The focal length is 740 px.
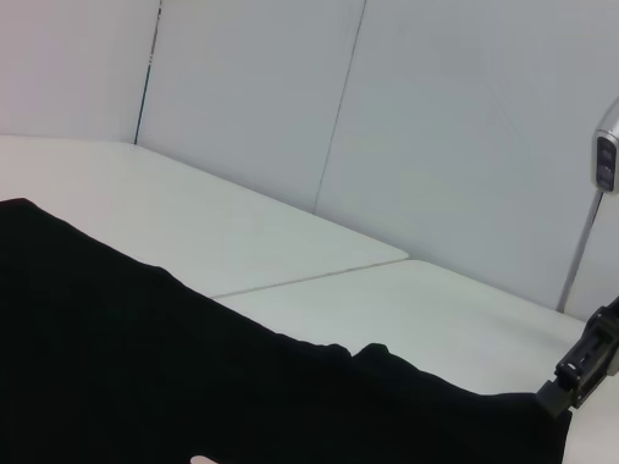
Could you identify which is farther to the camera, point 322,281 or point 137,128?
point 137,128

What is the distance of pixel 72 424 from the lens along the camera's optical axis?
16.60 inches

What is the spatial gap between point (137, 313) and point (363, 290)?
11.55 inches

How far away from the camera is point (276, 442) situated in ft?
1.49

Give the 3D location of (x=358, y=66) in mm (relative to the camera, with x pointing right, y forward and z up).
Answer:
(69, 1047, 235)

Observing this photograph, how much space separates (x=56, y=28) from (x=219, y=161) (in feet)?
1.00

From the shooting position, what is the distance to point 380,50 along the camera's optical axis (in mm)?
1029

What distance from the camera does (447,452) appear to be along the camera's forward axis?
486 mm

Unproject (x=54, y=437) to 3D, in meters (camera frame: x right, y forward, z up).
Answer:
(-0.137, 0.406, -0.110)

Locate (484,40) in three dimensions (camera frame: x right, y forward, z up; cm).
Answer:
(22.4, 95.3, 24.6)

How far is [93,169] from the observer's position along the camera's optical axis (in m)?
1.02

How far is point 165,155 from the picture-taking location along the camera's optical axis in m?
1.24

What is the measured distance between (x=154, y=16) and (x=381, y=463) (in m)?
0.95

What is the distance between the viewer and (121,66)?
1.20 meters

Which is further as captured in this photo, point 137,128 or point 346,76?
point 137,128

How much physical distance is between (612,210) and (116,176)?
2.098ft

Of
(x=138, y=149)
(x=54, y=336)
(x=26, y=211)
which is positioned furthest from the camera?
(x=138, y=149)

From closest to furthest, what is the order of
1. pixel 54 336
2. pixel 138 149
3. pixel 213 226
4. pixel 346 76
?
pixel 54 336 < pixel 213 226 < pixel 346 76 < pixel 138 149

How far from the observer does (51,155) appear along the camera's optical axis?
103.6cm

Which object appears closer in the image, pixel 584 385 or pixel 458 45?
pixel 584 385

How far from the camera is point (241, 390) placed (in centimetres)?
50.9

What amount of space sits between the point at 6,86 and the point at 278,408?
2.513 ft

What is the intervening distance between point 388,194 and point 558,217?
232 millimetres
